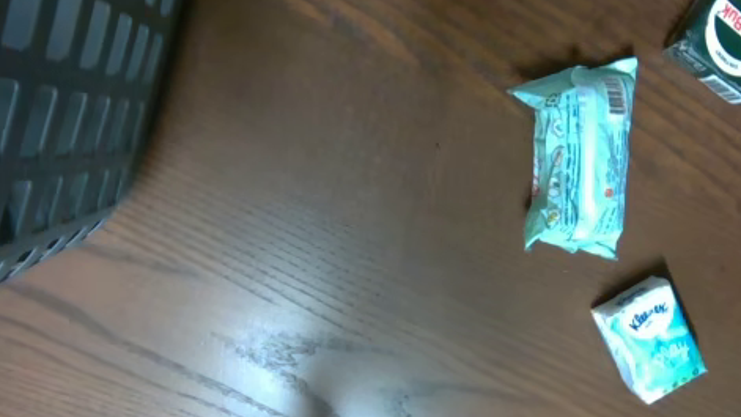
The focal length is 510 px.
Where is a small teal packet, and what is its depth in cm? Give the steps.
Pixel: (639, 320)
Edge pixels: (627, 292), (674, 388)
Size in pixels = √((674 - 627)² + (388 - 292)²) = 107 px
Physical size ≈ 7.3 cm
Distance = focal length × physical size / size in pixels = 510 × 7.3 / 107 = 34.8 cm
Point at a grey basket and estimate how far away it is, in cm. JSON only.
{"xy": [41, 62], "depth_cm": 16.9}
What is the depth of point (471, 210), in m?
0.345
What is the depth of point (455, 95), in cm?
32.7
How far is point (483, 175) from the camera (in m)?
0.340
